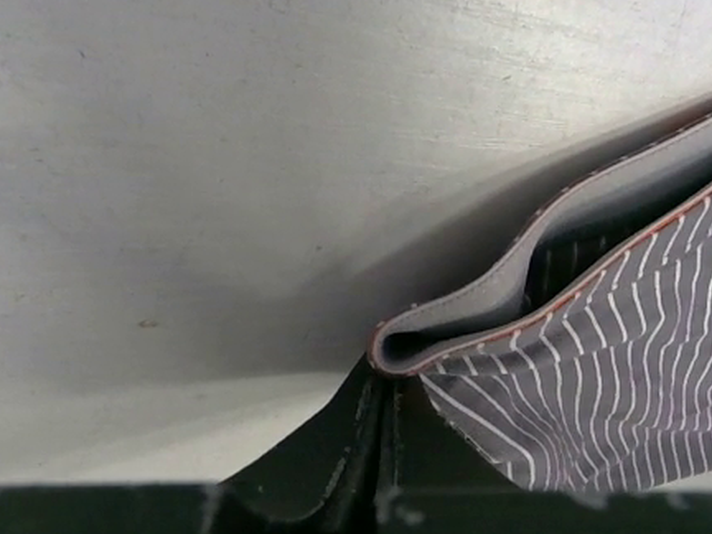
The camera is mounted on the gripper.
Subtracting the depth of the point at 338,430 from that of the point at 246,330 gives 30 mm.
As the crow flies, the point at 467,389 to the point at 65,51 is 116 mm.
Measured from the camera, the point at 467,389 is 159 mm away.
